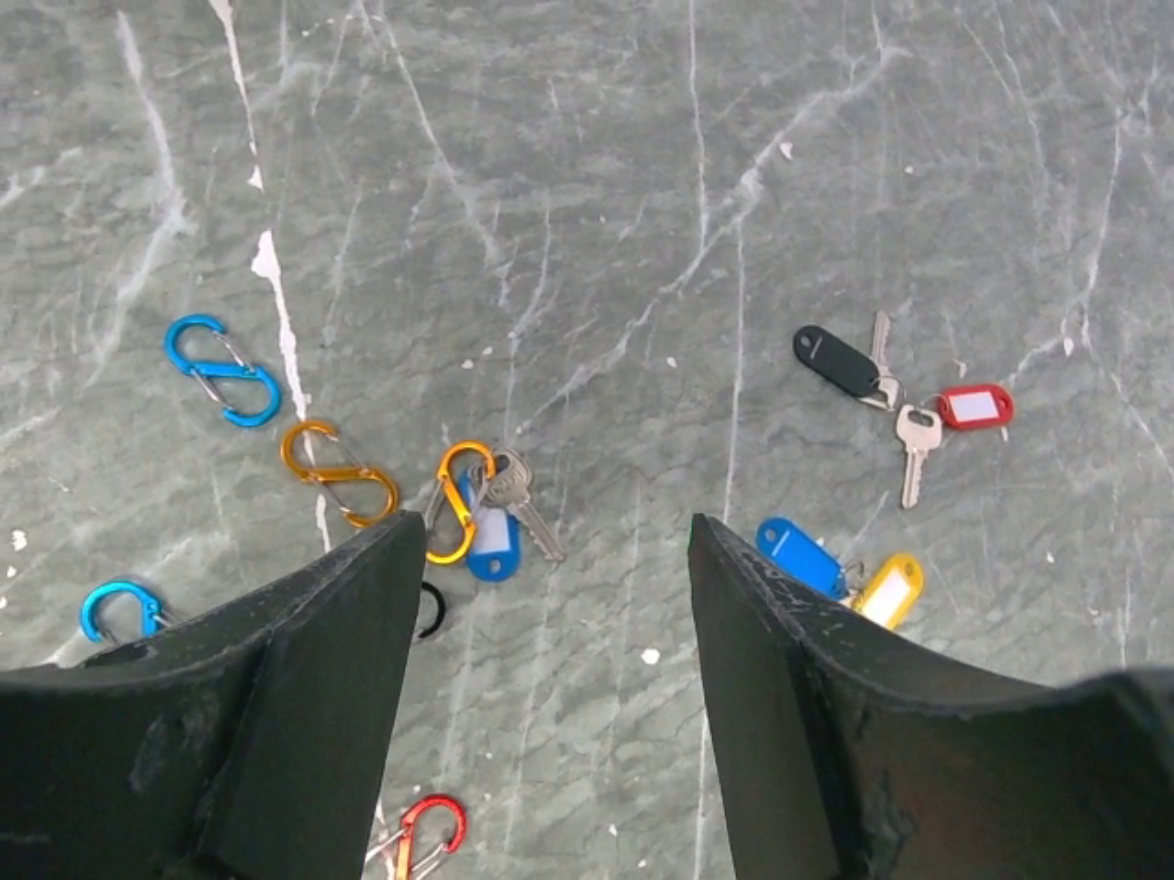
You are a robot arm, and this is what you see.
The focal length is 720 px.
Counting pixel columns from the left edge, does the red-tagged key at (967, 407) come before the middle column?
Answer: no
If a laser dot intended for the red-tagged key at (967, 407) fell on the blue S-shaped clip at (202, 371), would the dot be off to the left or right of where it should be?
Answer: left
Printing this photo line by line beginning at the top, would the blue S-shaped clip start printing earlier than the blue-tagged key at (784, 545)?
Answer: yes
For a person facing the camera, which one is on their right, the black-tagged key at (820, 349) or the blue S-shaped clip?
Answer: the blue S-shaped clip
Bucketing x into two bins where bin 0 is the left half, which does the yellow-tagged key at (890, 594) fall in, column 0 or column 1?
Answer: column 1
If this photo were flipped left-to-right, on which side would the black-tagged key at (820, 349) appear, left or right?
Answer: left
